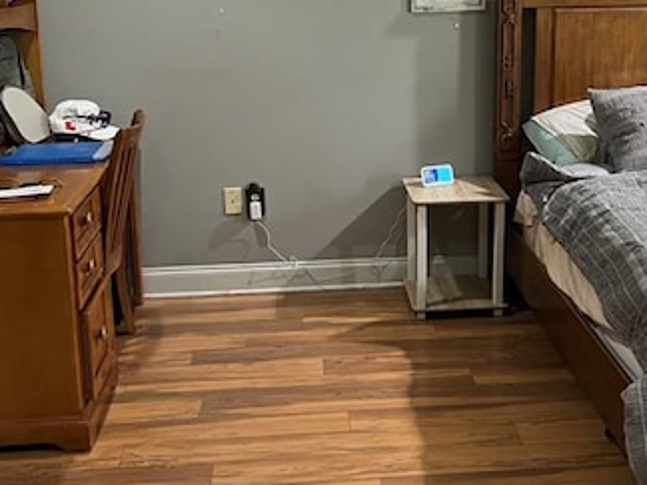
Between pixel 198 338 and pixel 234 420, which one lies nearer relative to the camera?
pixel 234 420

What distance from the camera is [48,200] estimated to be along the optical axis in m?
2.96

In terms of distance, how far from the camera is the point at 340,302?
164 inches

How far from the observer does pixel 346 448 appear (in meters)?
3.02

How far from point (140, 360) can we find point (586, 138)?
1.81m

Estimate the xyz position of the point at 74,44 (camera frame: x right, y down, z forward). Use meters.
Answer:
(-0.96, -0.77, 3.99)

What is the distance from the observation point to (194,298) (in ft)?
14.0

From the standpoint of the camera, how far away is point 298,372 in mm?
3553

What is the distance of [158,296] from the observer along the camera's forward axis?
429cm

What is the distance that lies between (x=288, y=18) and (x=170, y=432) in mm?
1709

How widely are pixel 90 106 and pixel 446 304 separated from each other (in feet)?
5.04

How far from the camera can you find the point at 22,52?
12.9 feet

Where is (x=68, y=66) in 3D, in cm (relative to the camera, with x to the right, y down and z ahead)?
(-99, -69, 402)

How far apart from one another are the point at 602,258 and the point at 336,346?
1.21 metres

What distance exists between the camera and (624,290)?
2636 millimetres

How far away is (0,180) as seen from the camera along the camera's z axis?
3.19m

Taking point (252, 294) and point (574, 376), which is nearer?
point (574, 376)

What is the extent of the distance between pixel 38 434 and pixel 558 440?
1507 millimetres

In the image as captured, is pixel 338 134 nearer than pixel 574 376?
No

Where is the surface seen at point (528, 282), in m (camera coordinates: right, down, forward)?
(0.76, 0.15, 3.78)

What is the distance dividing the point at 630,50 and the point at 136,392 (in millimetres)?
2262
